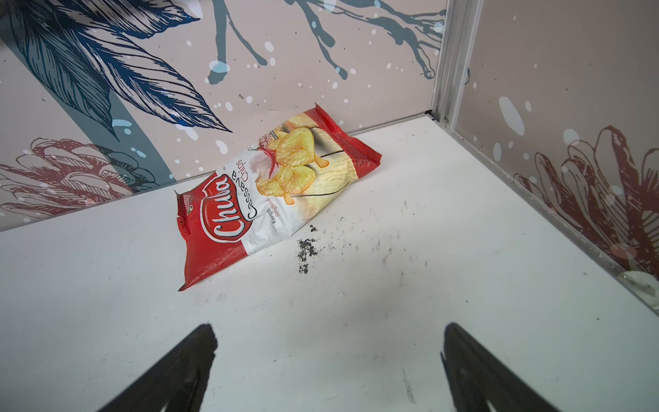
How far does the chips bag near [248, 208] sit from the gripper fingertips? Answer: approx 10 inches
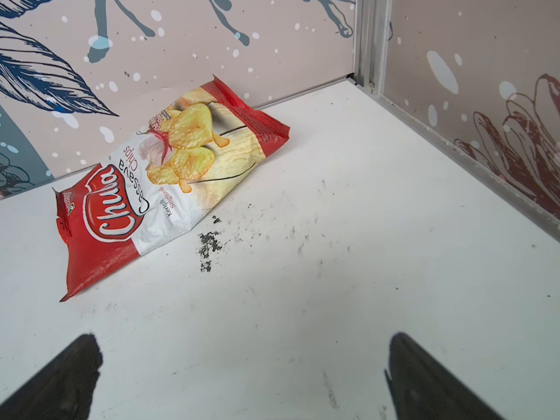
How far does the chips bag near [150, 191] sit from the gripper fingertips? Answer: approx 10 inches
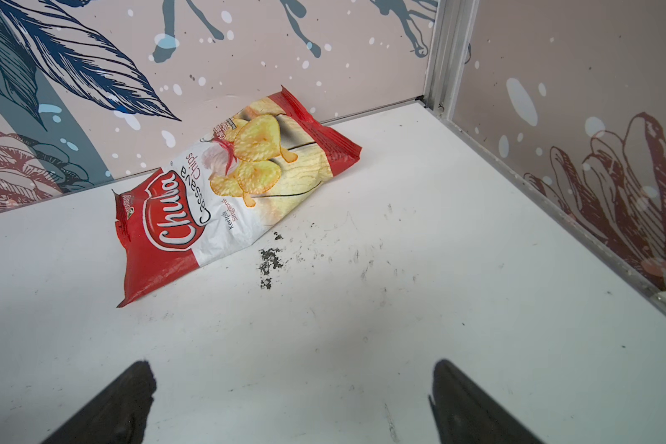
How far does the chips bag near [202, 209] sit from the gripper fingertips? Answer: approx 10 inches
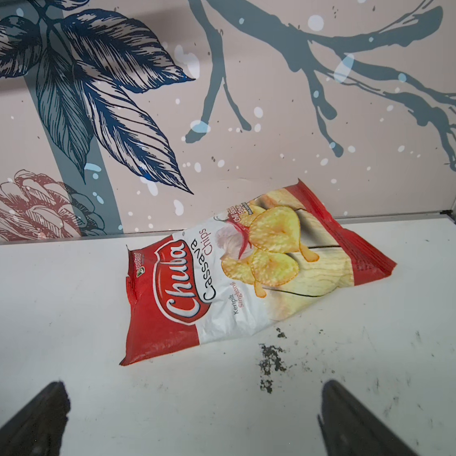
How far does the chip bag near [237, 272] sit from the gripper fingertips? Answer: approx 8 inches
